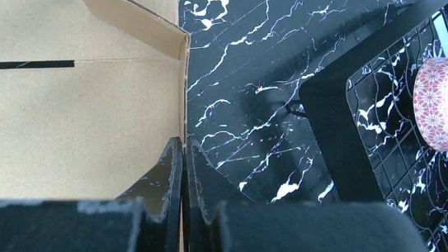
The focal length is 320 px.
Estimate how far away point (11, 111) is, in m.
0.192
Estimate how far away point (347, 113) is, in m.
0.257
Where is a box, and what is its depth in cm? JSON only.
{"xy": [56, 132], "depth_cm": 19.8}
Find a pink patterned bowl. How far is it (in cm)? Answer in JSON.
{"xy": [430, 90], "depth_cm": 36.1}
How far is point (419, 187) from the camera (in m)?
0.416
